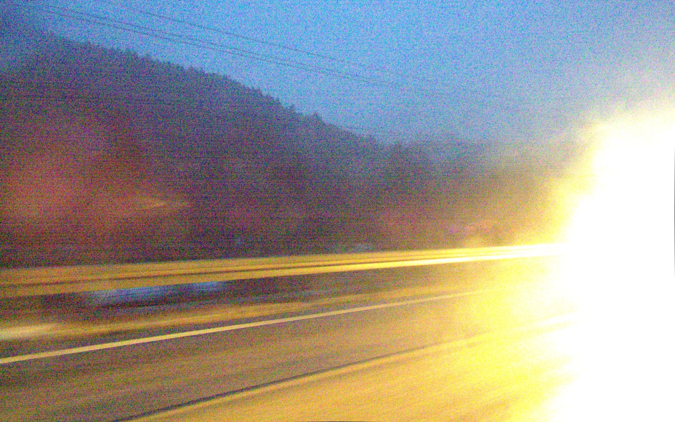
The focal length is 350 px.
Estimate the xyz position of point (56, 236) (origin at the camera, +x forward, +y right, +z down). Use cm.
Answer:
(1546, -1265, 100)

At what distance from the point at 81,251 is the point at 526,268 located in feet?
61.6

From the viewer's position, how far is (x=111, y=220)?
16.6m

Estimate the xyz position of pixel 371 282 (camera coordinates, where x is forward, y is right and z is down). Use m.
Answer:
(16.31, 1.46, 3.11)

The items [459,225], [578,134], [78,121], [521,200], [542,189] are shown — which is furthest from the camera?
[542,189]

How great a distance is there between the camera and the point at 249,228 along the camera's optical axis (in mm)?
18442

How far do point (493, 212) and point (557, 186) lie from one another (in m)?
14.6

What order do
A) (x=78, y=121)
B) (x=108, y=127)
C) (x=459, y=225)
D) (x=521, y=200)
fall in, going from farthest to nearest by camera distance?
(x=108, y=127)
(x=521, y=200)
(x=459, y=225)
(x=78, y=121)

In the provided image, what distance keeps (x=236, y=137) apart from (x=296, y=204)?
5.36m

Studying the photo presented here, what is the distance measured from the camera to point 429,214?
25.3 m

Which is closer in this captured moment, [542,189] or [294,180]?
[294,180]

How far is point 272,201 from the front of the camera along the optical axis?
1982 cm

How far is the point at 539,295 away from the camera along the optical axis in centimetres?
659

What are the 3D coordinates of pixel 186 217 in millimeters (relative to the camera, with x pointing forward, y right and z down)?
(18796, -8328, 212)

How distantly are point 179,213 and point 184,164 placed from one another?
2426 millimetres

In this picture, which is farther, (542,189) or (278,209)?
(542,189)

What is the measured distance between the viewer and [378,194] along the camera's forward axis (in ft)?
77.3

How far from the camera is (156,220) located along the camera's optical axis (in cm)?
1798

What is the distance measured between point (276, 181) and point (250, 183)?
4.83ft

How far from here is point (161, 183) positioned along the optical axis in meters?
18.8

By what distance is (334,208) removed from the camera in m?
38.4

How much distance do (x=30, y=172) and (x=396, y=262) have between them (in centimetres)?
1585
